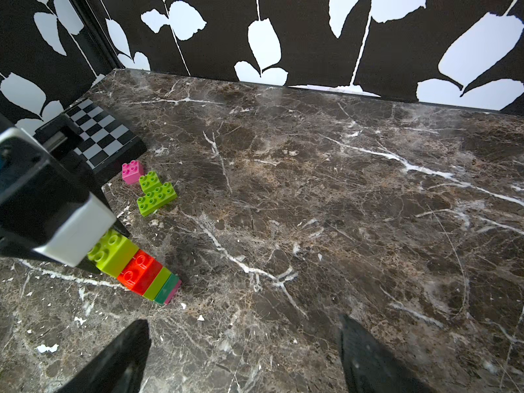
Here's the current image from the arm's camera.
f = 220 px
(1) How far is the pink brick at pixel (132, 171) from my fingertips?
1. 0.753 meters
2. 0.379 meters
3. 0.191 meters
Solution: 2
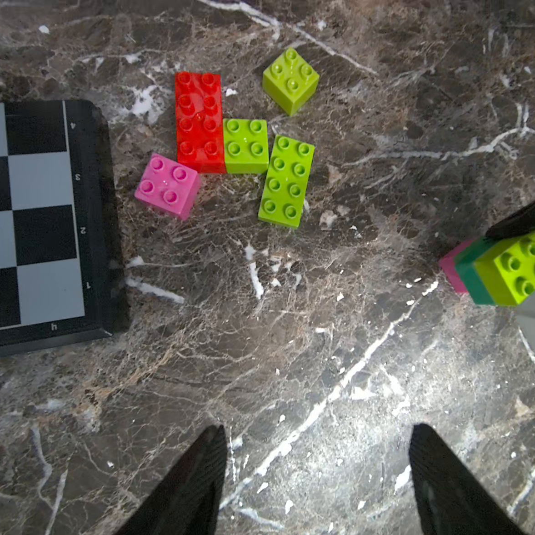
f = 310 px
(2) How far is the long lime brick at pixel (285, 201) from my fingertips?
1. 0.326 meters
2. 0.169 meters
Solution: 2
